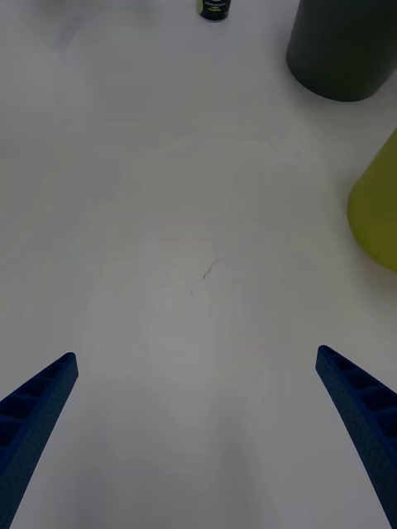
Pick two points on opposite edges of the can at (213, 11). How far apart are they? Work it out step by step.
Real span ~ 4.8 cm
Edge pixels: (198, 11), (228, 11)
Span in pixels = 228 - 198 = 30 px
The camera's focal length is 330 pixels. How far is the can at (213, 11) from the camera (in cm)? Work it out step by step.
Depth = focal length * real span / span in pixels = 330 * 4.8 / 30 = 52.8 cm
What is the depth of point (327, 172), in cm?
43.5
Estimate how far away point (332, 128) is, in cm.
46.9
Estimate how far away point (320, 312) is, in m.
0.357
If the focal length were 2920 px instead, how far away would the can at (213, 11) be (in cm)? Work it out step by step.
Depth = focal length * real span / span in pixels = 2920 * 4.8 / 30 = 467.2 cm
